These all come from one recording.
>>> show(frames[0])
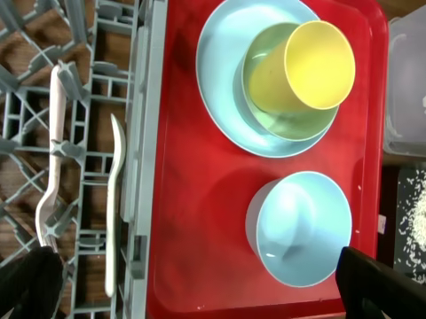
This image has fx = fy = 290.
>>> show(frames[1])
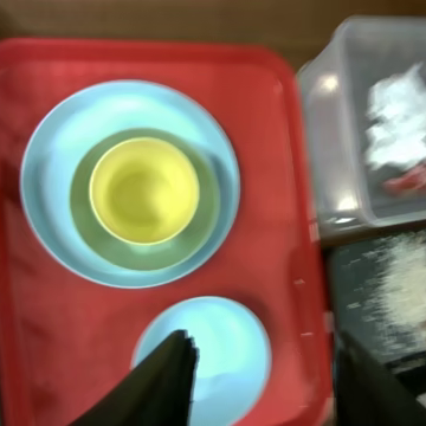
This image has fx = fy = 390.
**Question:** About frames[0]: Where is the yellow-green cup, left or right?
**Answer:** right

